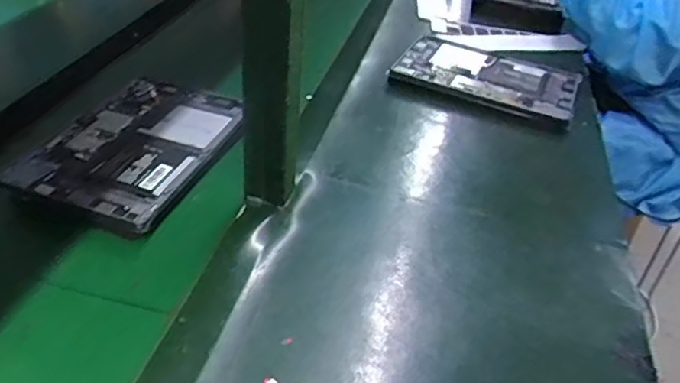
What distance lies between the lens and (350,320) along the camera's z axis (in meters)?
0.509

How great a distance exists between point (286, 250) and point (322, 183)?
0.353 ft

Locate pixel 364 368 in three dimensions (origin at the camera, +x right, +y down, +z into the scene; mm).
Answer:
(20, 140, 470)

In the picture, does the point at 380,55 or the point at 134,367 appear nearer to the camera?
the point at 134,367

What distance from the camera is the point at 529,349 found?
501 mm

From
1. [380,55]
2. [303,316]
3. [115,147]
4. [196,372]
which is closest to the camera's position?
[196,372]

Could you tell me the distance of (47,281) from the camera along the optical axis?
0.514 metres

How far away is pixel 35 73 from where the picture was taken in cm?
159.5

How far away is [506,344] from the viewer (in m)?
0.502

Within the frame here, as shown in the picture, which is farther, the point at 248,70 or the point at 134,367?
the point at 248,70

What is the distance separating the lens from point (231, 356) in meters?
0.459

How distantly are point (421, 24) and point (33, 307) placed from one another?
2.701ft

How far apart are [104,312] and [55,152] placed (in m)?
0.215

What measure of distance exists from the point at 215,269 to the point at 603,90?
32.49 inches

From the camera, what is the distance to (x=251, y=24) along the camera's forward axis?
0.500 metres

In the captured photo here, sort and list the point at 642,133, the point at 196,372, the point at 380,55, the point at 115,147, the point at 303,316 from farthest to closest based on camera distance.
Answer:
the point at 642,133 → the point at 380,55 → the point at 115,147 → the point at 303,316 → the point at 196,372

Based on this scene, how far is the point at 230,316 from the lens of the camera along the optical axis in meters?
0.487

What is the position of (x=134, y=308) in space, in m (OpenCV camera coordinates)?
(-0.173, 0.098, 0.497)

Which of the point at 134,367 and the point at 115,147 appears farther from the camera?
the point at 115,147

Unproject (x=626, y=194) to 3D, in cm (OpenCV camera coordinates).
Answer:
(51.0, 0.6, 107.6)

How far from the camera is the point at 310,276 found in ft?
1.780

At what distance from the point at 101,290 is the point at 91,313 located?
0.087ft

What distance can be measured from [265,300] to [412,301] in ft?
0.423
